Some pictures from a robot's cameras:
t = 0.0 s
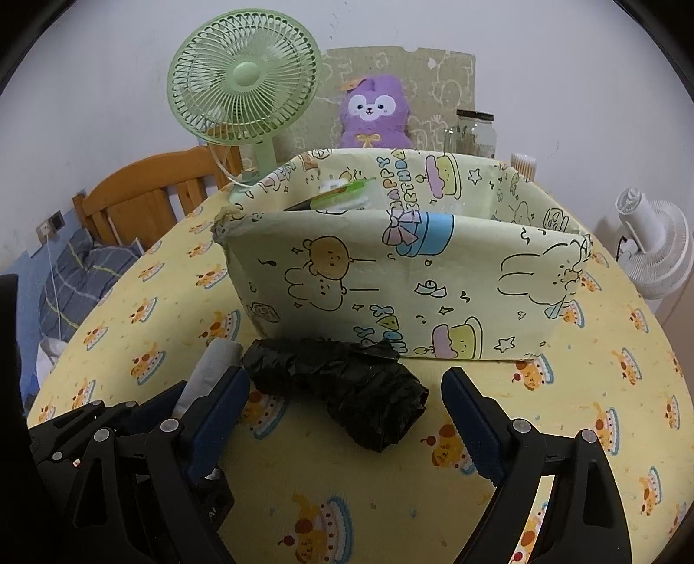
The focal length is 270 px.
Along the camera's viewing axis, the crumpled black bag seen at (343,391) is 12.1 cm out.
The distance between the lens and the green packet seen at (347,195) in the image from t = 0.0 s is 11.7 cm.
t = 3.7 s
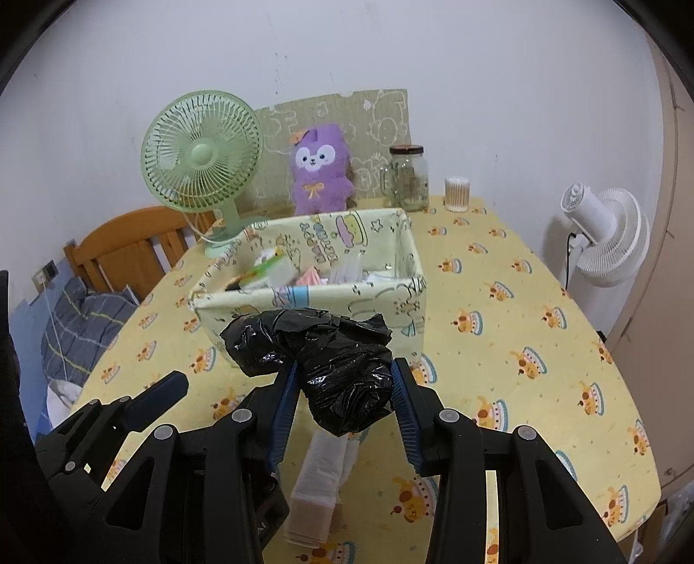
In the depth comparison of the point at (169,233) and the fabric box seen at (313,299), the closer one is the fabric box seen at (313,299).
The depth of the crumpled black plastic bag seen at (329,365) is 11.1 cm.
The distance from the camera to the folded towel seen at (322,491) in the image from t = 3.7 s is 15.0 cm.
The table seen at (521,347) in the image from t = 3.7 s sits 22.9 cm from the camera.
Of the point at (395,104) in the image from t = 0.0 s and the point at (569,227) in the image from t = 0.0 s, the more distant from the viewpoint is the point at (395,104) in the image from t = 0.0 s.
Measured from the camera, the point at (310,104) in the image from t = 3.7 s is 50.8 cm away.
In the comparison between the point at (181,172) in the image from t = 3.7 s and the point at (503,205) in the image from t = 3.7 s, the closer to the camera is the point at (181,172) in the image from t = 3.7 s.
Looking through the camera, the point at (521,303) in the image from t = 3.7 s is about 27.8 cm away.
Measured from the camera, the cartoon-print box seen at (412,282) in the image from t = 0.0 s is 12.3 cm away.
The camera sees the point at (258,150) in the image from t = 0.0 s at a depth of 39.6 cm.
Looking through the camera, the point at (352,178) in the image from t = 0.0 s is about 23.4 cm away.
